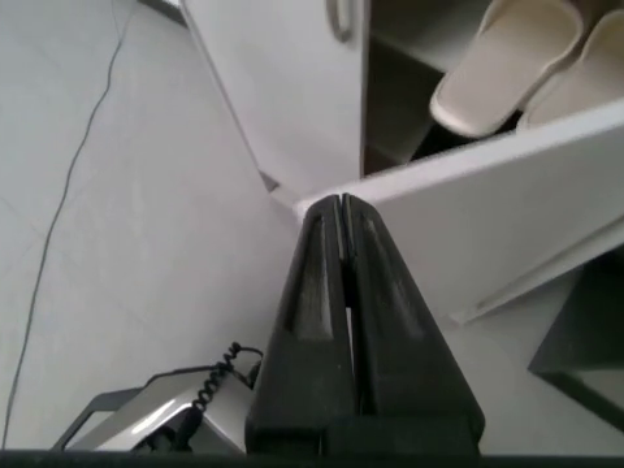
Query: How far is the surface at <146, 81> from where the picture was taken in inches? Use a full sentence.
Result: In camera coordinates, the surface at <146, 81> has a depth of 55.5 inches.
Query: How far is the surface at <481, 333> from where the picture was taken in inches? Use a full sentence.
Result: In camera coordinates, the surface at <481, 333> has a depth of 40.5 inches.
Query: How far is the surface at <143, 258> from where the picture was taken in inches? Use a full sentence.
Result: In camera coordinates, the surface at <143, 258> has a depth of 47.7 inches.
Query: How far is the surface at <234, 339> from where the picture was taken in inches? Use a full sentence.
Result: In camera coordinates, the surface at <234, 339> has a depth of 43.4 inches.
